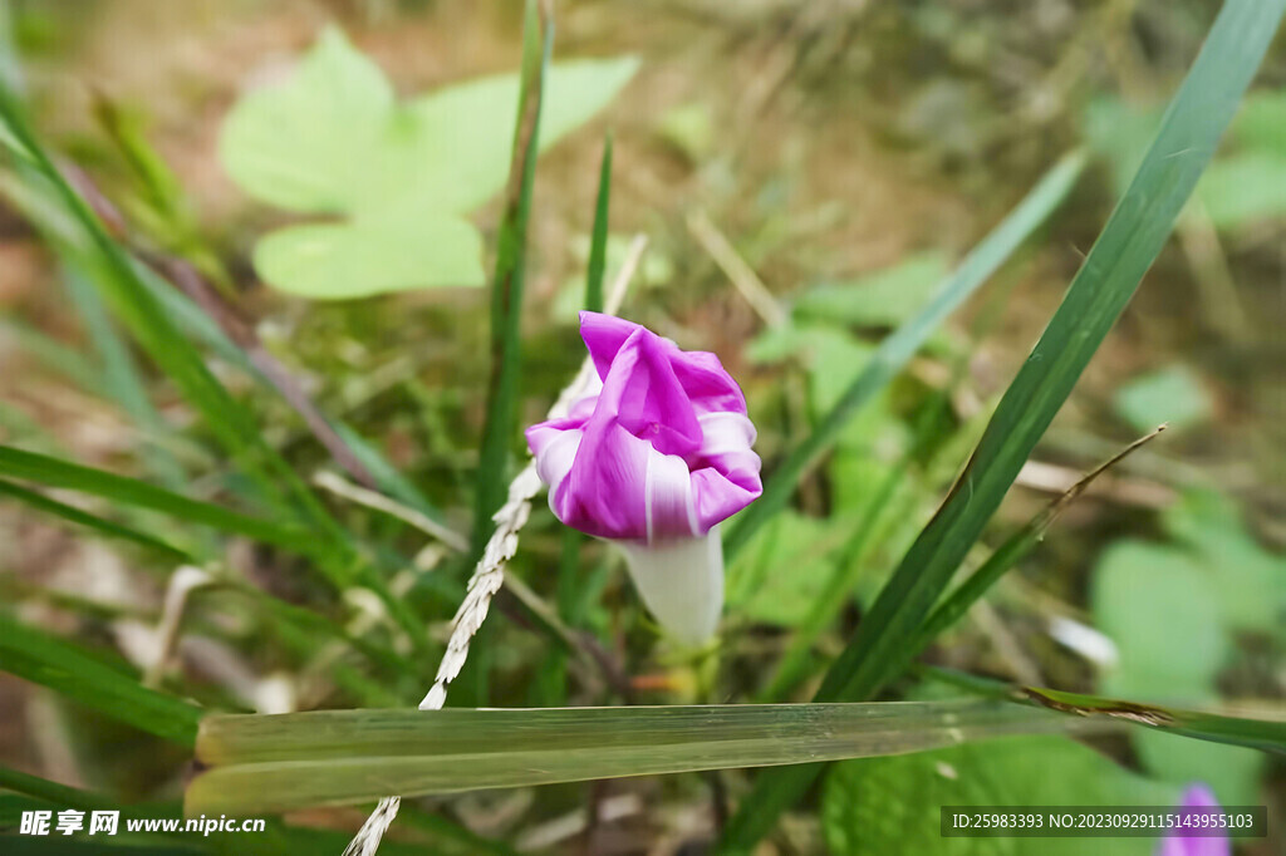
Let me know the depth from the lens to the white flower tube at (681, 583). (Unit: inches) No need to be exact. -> 6
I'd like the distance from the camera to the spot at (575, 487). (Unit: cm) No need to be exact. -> 12
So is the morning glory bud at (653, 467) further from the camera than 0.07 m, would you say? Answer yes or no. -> yes
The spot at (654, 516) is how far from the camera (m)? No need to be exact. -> 0.12
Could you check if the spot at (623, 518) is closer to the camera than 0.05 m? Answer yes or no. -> no
